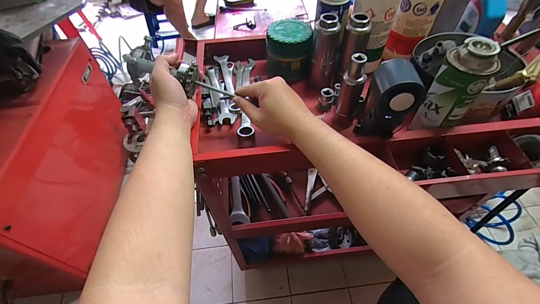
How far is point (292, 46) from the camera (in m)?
0.561
